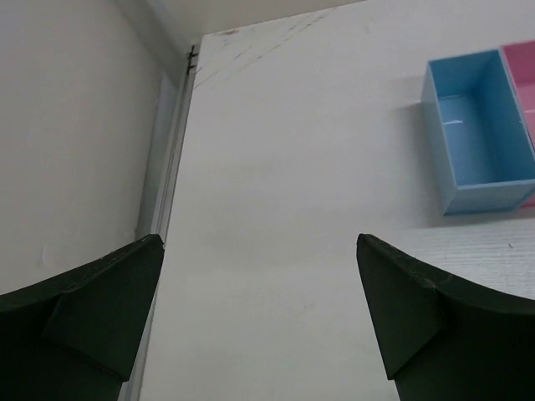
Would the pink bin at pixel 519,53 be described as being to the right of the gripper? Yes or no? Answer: yes
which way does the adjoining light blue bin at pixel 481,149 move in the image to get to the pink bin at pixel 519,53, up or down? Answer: up
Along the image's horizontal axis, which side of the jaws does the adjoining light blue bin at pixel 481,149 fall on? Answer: right
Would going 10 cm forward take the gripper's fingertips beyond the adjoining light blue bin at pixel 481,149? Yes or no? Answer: no
